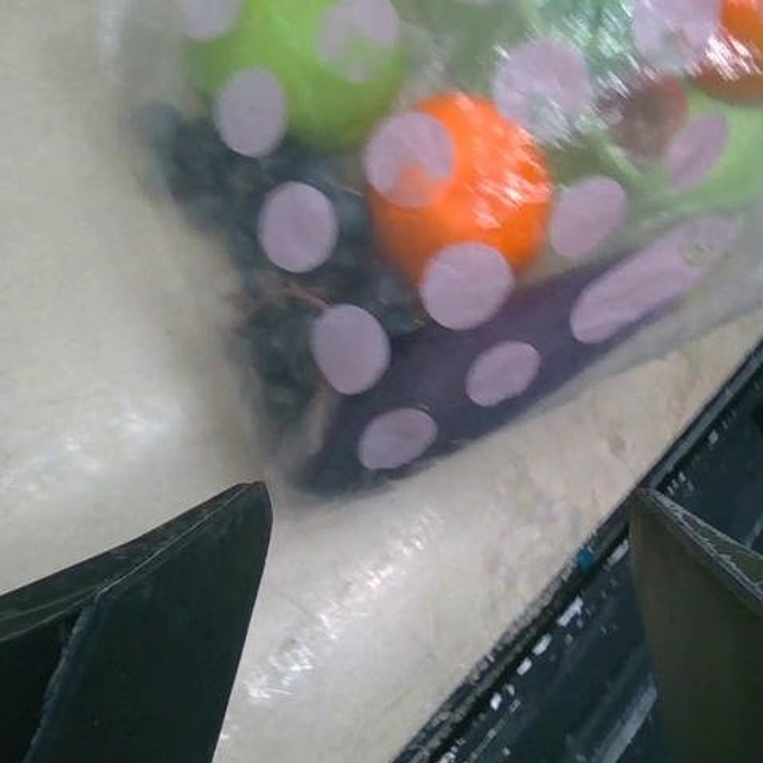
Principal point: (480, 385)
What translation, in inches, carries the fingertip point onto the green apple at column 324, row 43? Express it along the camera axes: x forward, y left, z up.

(2.2, 1.6, 5.0)

